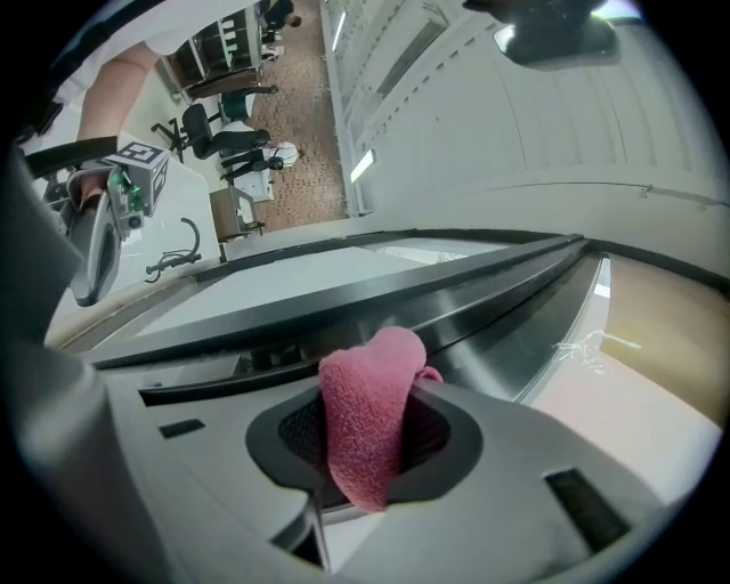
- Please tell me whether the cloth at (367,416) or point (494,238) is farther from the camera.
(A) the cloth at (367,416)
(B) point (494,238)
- B
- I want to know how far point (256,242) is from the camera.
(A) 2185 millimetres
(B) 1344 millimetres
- A
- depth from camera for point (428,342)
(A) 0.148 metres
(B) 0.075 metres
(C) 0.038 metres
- A
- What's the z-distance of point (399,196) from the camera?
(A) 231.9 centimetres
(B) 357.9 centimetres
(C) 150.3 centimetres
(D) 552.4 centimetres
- A
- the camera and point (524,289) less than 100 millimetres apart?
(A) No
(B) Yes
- A
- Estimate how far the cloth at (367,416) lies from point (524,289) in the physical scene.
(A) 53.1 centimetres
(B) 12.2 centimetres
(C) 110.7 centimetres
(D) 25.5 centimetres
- D
